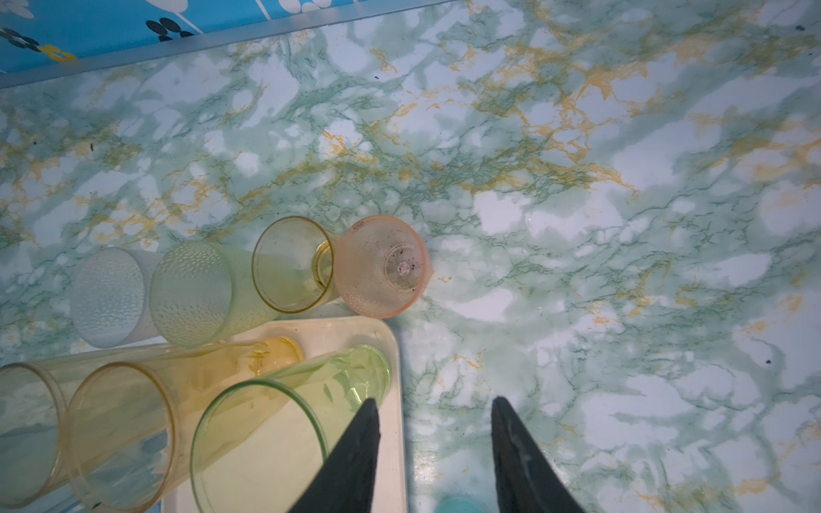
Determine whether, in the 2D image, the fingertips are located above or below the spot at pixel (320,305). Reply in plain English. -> In the 2D image, the fingertips are below the spot at pixel (320,305).
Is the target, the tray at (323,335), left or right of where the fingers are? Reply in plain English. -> Compared with the jaws, the tray is off to the left.
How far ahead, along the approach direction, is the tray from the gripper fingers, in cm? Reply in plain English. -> The remaining forward travel before the fingers are even with the tray is 17.0 centimetres.
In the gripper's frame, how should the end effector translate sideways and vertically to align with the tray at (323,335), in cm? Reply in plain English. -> To center the tray at (323,335) on the tool axis, the gripper moves 11.0 centimetres to the left and 12.2 centimetres down.
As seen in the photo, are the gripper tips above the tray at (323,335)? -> No.
